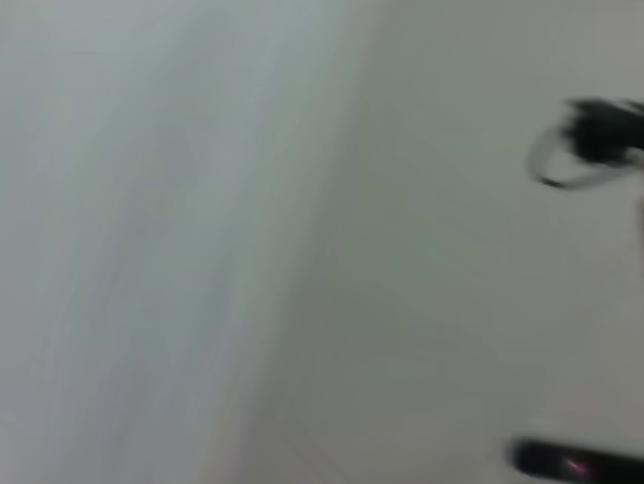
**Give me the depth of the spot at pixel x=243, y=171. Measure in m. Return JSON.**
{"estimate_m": 1.31}

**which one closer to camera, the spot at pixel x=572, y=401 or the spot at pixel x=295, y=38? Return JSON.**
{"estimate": "spot at pixel x=295, y=38"}

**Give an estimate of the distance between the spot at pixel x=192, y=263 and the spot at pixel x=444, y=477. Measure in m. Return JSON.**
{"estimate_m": 0.56}

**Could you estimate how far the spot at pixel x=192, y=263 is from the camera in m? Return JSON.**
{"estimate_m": 1.23}

